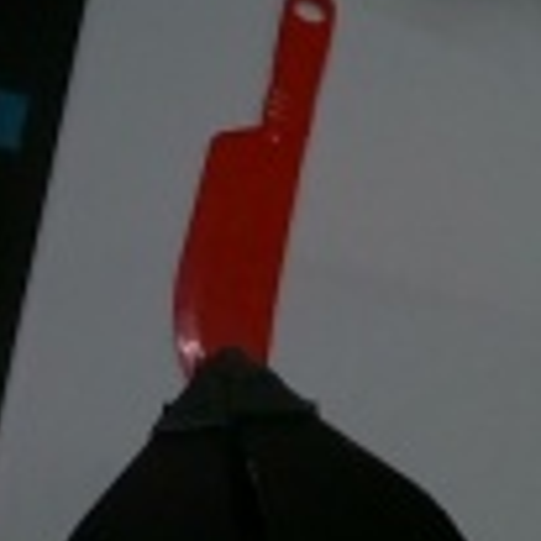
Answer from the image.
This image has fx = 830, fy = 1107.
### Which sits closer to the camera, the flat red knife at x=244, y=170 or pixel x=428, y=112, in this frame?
flat red knife at x=244, y=170

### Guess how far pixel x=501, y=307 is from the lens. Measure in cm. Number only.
35.8

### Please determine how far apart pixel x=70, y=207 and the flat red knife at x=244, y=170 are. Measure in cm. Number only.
7.3

